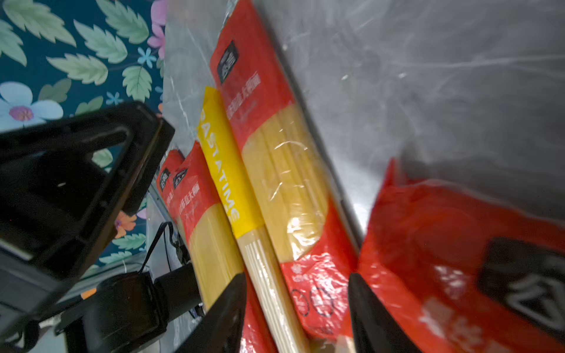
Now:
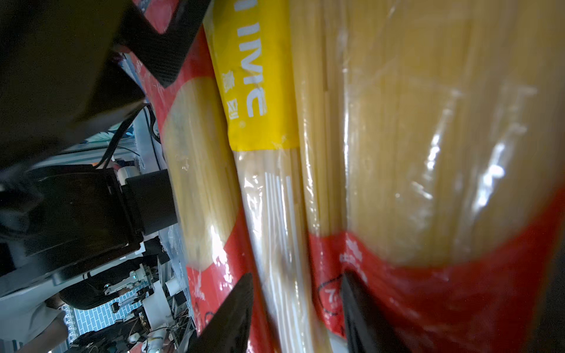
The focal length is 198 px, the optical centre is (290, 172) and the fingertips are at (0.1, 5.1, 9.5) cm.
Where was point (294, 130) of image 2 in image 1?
[257, 217]
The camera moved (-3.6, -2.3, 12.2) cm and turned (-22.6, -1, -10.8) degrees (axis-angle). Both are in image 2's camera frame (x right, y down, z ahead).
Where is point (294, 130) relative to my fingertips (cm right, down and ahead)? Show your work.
In image 1: (257, 217)
Lens distortion: small, but non-square pixels can throw off triangulation
Depth by eye ≈ 8.3 cm
Right of the camera ≈ 0.2 cm
Down from the camera ≈ -1.6 cm
Offset = (right, down, depth) - fingertips = (0.2, -1.6, 8.3) - (0.1, 5.1, 9.5) = (0.1, -6.7, -1.2) cm
Between the fingers? no
